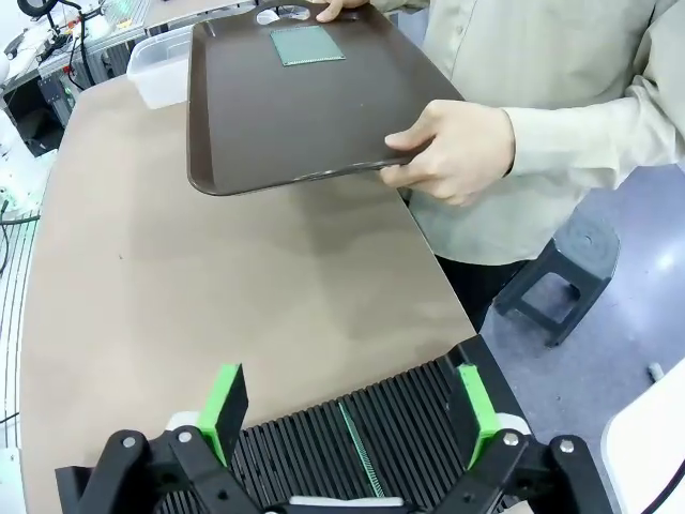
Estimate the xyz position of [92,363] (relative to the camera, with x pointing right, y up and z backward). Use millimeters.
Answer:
(-312, -117, -398)

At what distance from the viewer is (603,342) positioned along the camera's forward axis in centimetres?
133.4

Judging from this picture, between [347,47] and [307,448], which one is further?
[347,47]

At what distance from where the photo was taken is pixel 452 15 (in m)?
0.40

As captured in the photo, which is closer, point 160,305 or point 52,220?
point 160,305

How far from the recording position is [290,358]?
16.18 inches

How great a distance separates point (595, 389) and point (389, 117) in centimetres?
142.0

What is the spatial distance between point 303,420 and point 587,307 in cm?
117.6

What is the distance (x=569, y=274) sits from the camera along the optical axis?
1099 millimetres

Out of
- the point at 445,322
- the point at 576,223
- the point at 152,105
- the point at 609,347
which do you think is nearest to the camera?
the point at 445,322

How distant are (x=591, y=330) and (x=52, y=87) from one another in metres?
2.79

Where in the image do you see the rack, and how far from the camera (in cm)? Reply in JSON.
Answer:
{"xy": [412, 411], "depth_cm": 36.0}

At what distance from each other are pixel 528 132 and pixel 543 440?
1.26m

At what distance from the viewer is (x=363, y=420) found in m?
0.36

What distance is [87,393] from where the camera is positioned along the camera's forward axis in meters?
0.38

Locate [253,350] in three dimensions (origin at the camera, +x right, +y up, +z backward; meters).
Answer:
(-0.100, -0.091, -0.415)

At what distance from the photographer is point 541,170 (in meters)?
0.31

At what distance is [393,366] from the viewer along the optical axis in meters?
0.41
